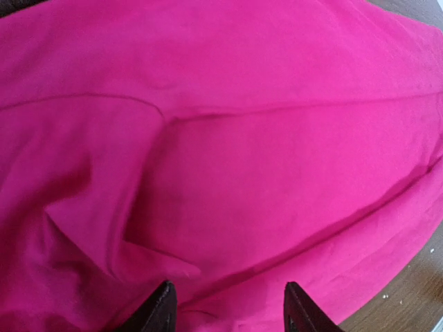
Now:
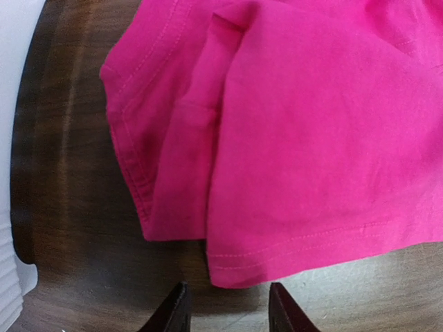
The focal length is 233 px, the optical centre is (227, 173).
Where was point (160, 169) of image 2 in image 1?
moved
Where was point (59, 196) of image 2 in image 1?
out of view
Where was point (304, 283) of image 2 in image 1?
out of view
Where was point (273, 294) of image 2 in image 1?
on the gripper
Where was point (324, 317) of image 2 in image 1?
out of view
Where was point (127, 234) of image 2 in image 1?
out of view
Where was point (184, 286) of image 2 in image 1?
on the gripper
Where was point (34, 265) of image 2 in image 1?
out of view
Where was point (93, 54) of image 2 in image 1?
out of view
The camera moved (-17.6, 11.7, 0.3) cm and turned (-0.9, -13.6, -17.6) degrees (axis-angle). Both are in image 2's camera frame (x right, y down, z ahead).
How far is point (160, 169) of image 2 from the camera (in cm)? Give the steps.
In image 1: it moved, so can't triangulate
Estimated depth ≈ 7.8 cm
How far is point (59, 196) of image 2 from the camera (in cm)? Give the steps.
In image 1: out of view, so can't triangulate
Estimated depth ≈ 10.3 cm
